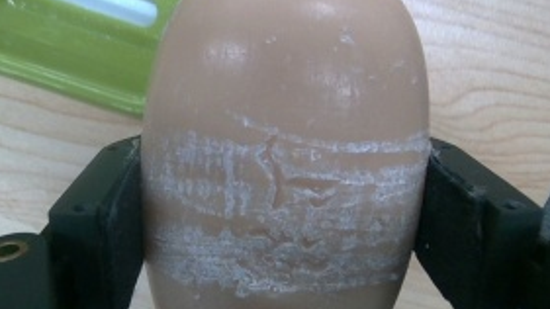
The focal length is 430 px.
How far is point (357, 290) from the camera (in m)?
0.081
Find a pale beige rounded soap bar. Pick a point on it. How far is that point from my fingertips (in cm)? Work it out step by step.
Where the fingertips would meet: at (285, 177), depth ~ 11.2 cm
Pale beige rounded soap bar: at (284, 132), depth ~ 7.3 cm
Ahead = object depth - fingertip depth = 7.3 - 11.2 = -3.9 cm
Right of the fingertips ~ -0.3 cm
Down from the fingertips ~ -1.0 cm
Straight-line distance = sqrt(ahead**2 + right**2 + down**2) = sqrt((-3.9)**2 + (-0.3)**2 + (-1.0)**2) = 4.0 cm
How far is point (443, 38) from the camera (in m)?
0.154
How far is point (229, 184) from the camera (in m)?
0.075
